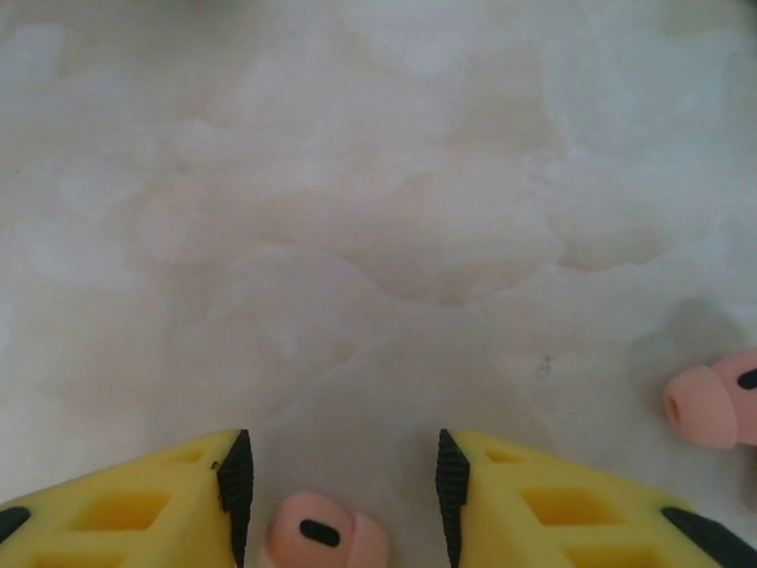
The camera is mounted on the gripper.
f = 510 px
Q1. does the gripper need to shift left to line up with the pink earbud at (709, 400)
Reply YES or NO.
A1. NO

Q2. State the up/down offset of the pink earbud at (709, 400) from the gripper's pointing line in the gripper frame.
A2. 0.016 metres up

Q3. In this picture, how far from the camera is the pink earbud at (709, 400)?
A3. 0.082 metres

